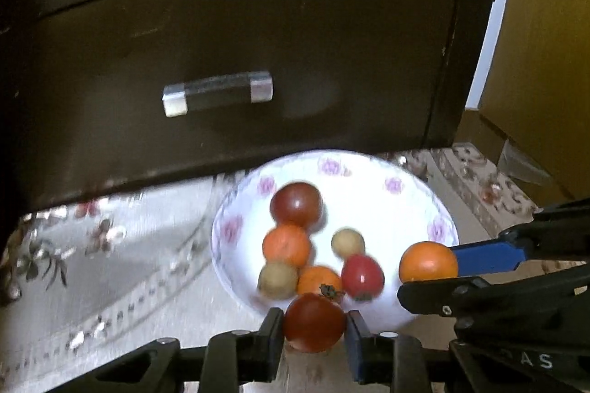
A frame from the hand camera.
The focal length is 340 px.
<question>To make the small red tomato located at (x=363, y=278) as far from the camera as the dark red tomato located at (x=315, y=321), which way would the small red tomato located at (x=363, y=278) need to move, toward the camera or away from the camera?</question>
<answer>toward the camera</answer>
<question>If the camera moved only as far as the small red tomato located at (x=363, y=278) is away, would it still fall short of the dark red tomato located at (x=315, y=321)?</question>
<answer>no</answer>
